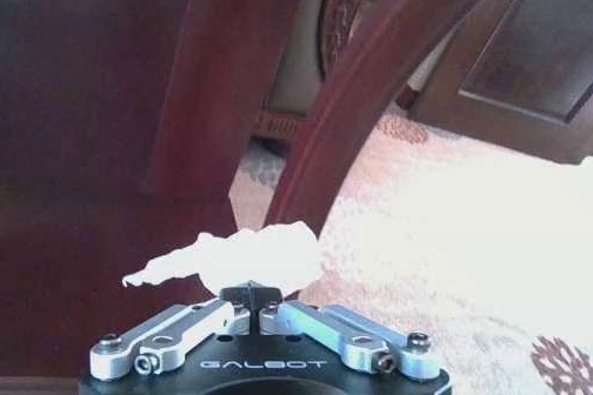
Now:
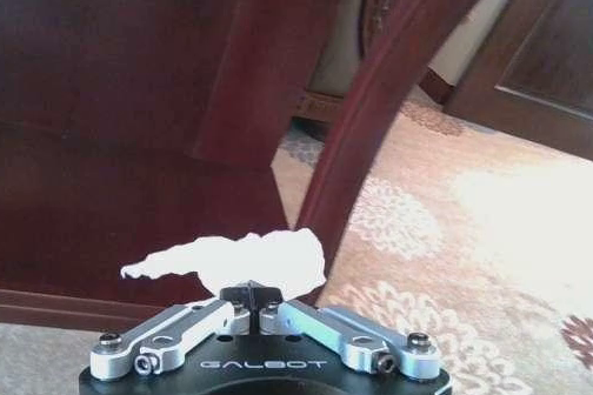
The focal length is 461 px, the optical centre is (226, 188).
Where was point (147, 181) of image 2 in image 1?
[90, 224]
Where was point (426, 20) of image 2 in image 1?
[378, 69]
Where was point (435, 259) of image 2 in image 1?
[403, 285]
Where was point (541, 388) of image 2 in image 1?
out of view
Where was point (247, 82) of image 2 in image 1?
[197, 111]
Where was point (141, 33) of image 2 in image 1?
[76, 63]
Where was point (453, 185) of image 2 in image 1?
[419, 198]
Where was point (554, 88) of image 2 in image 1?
[516, 92]
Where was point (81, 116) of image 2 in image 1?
[15, 154]
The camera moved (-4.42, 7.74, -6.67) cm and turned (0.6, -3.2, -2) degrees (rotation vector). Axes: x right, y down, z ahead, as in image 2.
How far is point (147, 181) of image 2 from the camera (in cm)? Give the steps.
Same point in image 1: (90, 224)
Lens distortion: small
Corrected for the turn = (90, 224) rotated by (-0.6, 3.2, 2) degrees = (116, 224)
Shift in y = 224 − 181 = 43 px
Pixels from centre = 224 − 188 = 36 px
Depth = (focal length × move down − pixels from centre × move ahead) ÷ shift = (461 × 7.74 − 36 × (-6.67)) ÷ 43 = (3568.14 − (-240.12)) ÷ 43 = 3808.26 ÷ 43 = 88.6 cm
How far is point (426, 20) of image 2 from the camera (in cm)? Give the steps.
Same point in image 1: (378, 69)
Lens distortion: small
Corrected for the turn = (378, 69) rotated by (-0.6, 3.2, 2) degrees = (411, 78)
Shift in y = 78 − 20 = 58 px
Pixels from centre = 78 − 188 = -110 px
Depth = (focal length × move down − pixels from centre × move ahead) ÷ shift = (461 × 7.74 − (-110) × (-6.67)) ÷ 58 = (3568.14 − 733.7) ÷ 58 = 2834.44 ÷ 58 = 48.9 cm
